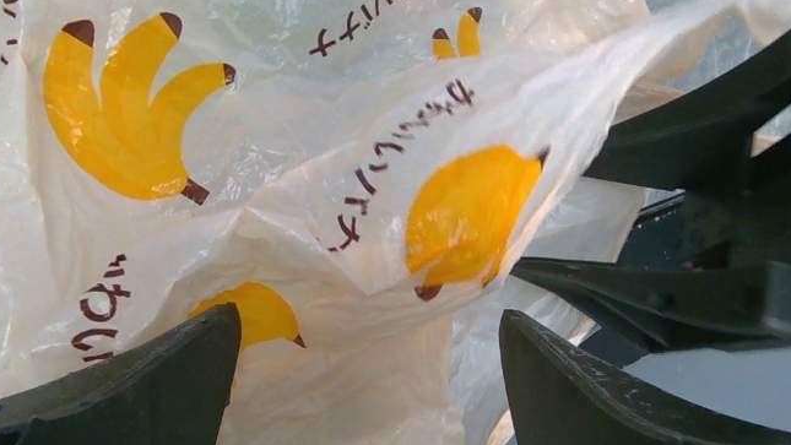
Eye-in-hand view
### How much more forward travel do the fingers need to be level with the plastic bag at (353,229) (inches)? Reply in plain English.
Still 0.5 inches.

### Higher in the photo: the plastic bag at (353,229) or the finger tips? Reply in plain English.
In the photo, the plastic bag at (353,229) appears higher than the finger tips.

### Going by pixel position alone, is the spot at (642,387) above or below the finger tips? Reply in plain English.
The spot at (642,387) appears below the finger tips in the picture.

